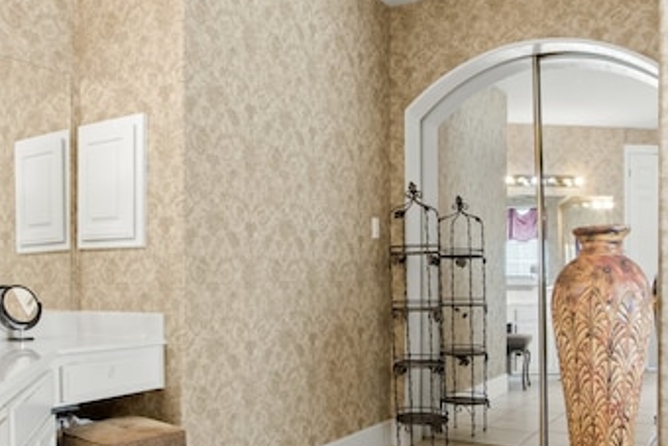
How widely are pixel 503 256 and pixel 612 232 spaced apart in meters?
1.82

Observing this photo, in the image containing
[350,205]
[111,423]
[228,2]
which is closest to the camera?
[111,423]

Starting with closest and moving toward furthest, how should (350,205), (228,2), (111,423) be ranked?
1. (111,423)
2. (228,2)
3. (350,205)

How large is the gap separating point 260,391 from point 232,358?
273 mm

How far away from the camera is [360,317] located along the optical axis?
410cm

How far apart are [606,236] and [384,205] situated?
1.96 metres

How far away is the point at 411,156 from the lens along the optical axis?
4560 millimetres

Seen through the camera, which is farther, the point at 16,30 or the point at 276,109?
the point at 276,109

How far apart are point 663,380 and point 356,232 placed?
1.90 m

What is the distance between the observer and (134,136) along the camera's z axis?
2.92m

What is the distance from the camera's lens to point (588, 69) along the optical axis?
4254mm

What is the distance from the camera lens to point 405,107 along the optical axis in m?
4.54

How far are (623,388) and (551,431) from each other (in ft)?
6.58

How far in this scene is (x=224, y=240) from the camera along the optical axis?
2995 mm

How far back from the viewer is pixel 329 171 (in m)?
3.86

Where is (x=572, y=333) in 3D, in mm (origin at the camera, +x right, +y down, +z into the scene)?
(895, 422, 2630)

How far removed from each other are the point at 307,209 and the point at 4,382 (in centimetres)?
225

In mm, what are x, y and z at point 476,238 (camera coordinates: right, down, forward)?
(929, 113, 4577)

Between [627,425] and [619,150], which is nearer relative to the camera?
[627,425]

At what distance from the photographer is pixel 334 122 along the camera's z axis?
3.95 m

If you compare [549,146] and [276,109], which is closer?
[276,109]

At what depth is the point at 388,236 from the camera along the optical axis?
4.48m

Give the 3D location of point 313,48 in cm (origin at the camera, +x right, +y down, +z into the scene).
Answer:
(-12, -96, 377)
